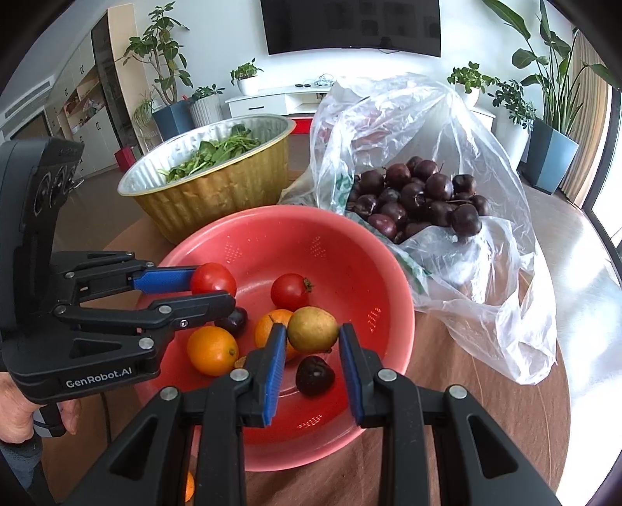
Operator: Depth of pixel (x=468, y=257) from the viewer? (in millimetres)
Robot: 178 mm
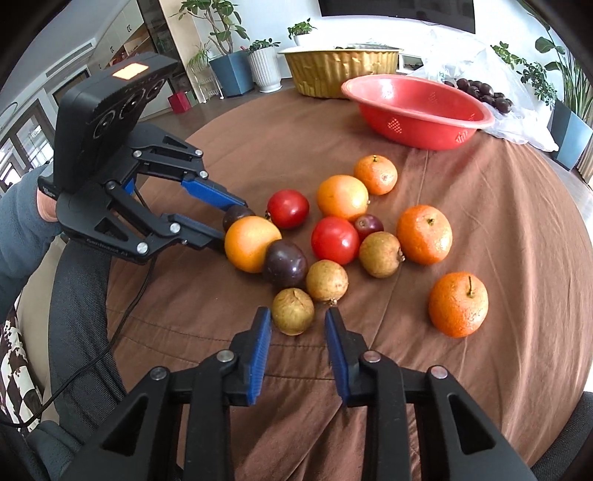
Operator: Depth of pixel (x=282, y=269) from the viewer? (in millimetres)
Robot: 127 mm
